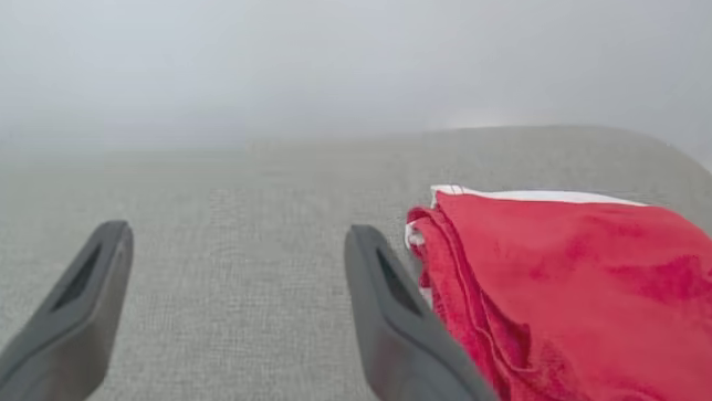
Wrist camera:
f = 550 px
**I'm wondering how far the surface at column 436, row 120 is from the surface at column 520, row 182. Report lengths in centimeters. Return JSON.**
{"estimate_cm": 32.8}

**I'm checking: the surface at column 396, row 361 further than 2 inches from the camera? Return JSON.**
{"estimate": true}

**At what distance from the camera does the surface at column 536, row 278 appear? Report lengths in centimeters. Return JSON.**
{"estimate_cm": 26.9}

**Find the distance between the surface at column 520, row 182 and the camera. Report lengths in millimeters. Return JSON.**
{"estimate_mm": 389}

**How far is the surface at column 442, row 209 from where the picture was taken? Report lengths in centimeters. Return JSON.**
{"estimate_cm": 30.6}

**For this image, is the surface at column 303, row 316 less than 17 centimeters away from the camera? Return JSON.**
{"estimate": false}

